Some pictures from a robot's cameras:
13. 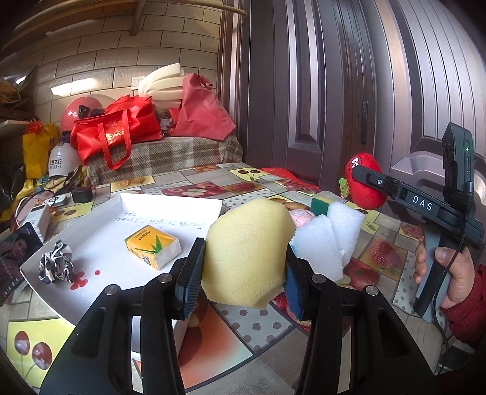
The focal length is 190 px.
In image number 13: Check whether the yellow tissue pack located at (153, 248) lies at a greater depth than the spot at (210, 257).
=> yes
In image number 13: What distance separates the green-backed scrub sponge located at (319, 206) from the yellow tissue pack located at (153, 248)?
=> about 28.6 cm
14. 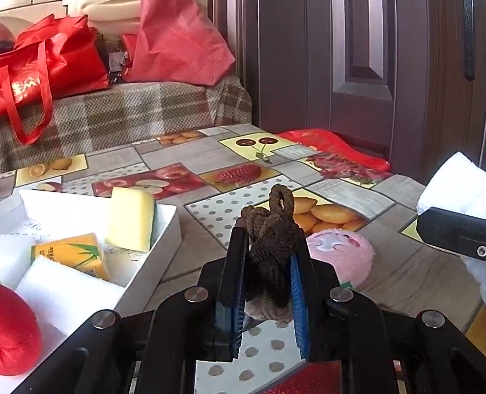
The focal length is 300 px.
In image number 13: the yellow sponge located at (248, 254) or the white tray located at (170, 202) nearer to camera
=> the yellow sponge
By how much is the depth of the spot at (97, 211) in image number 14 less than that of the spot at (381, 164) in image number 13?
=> 22.5 cm
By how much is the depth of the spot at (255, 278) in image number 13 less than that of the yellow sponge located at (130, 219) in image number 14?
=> 19.0 cm
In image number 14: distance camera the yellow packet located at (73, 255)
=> about 23.3 cm
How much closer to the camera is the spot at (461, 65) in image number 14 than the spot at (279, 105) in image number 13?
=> 54.9 cm
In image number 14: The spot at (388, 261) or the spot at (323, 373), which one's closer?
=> the spot at (323, 373)
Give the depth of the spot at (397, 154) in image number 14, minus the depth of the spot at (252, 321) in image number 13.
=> 50.6 cm
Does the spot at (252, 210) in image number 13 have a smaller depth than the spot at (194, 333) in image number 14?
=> no
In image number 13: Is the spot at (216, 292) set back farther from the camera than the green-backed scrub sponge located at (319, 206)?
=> no
